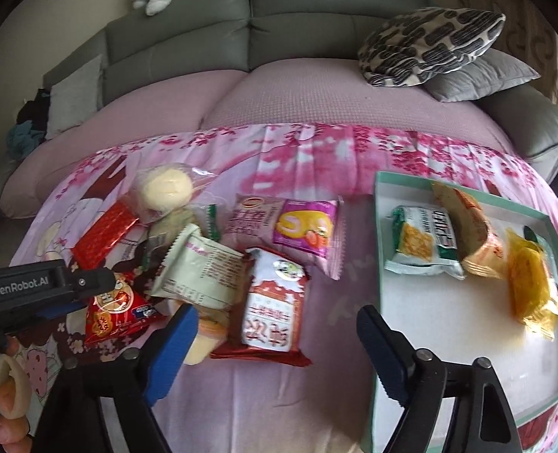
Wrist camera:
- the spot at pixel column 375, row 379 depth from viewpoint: 0.12 metres
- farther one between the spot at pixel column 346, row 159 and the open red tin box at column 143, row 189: not in the image
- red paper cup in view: no
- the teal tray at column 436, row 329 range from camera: 0.13 metres
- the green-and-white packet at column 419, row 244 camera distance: 0.15 metres
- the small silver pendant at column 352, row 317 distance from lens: no small silver pendant in view
